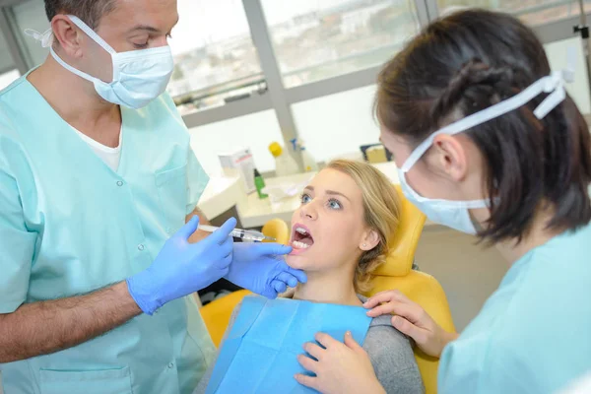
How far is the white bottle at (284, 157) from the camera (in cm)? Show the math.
Opposite edges: (276, 141), (286, 175)
Real size ~ 20.3 cm
Apparent size = sqrt((286 - 276)**2 + (175 - 141)**2) = 35 px
Focal length ~ 490 px
Distance from the camera = focal length * real size / apparent size = 490 * 20.3 / 35 = 284.2 cm
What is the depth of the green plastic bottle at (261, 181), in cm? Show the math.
Opposite edges: (255, 168), (263, 198)
Real size ~ 16.8 cm
Apparent size = sqrt((263 - 255)**2 + (198 - 168)**2) = 31 px
Distance from the camera = focal length * real size / apparent size = 490 * 16.8 / 31 = 265.5 cm
